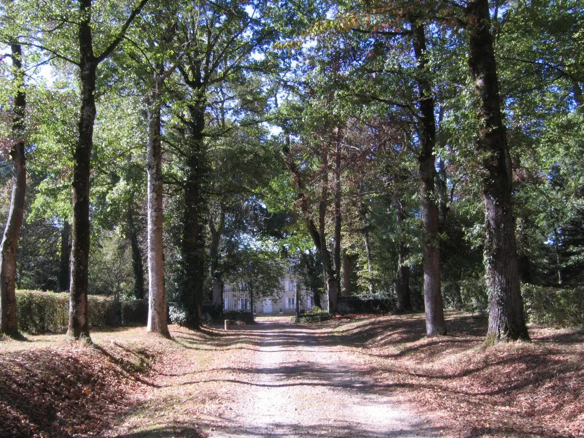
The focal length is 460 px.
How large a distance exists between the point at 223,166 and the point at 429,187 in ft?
28.6

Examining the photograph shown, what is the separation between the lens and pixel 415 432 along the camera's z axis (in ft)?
18.8

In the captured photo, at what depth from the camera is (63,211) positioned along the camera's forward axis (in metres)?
20.6

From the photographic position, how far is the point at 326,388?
8422 millimetres

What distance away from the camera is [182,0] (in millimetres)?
12750

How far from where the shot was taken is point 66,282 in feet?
98.8

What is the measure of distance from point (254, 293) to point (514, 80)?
28.3 m

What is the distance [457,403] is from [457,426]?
1300 millimetres

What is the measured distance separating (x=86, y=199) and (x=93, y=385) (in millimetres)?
4288

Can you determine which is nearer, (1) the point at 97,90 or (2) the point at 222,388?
(2) the point at 222,388

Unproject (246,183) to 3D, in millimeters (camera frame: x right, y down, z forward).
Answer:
(-1999, -1556, 20109)

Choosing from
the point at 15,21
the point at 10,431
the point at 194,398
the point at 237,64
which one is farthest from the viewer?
the point at 237,64

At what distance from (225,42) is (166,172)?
236 inches

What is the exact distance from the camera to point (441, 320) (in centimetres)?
1358

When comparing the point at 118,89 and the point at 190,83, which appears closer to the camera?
the point at 118,89

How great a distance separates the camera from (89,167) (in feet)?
34.5

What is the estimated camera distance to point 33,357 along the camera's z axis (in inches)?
283

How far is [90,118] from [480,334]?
39.5 ft

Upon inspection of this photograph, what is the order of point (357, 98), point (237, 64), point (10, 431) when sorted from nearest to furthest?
1. point (10, 431)
2. point (357, 98)
3. point (237, 64)

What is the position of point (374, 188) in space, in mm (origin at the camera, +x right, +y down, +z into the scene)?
(3789, -1418, 21125)

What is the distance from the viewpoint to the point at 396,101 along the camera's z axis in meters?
12.7

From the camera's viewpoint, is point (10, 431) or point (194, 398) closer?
point (10, 431)

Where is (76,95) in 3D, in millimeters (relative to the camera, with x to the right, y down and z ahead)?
(-6443, -3676, 13664)
